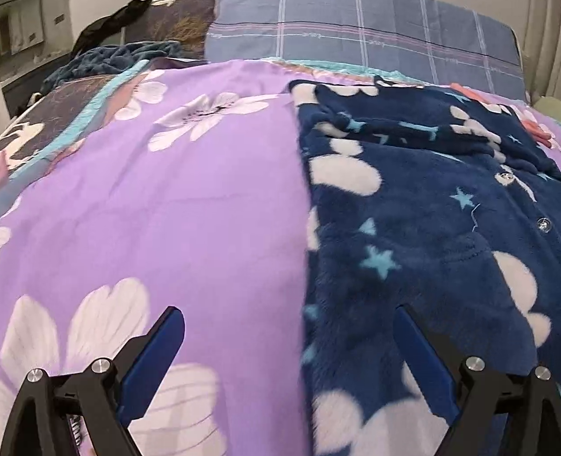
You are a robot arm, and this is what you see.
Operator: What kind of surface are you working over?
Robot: I'm over what looks like a bed covered with a purple sheet that has large white flowers on it.
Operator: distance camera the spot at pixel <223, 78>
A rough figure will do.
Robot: 23 inches.
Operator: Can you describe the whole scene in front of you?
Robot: A navy fabric item with white spots and light blue stars is laid out on the right side of a purple, white-flowered sheet. A blue plaid item that looks like a pillow is at the far end, with some salmon-pink fabric at the right and dark cloth at the upper left. Two dark gripper fingertips with blue pads are at each lower side of the view.
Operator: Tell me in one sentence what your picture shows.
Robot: It shows a navy fabric item patterned with spots and stars spread out on a purple floral sheet, with a blue plaid item behind it and my gripper fingers in the foreground.
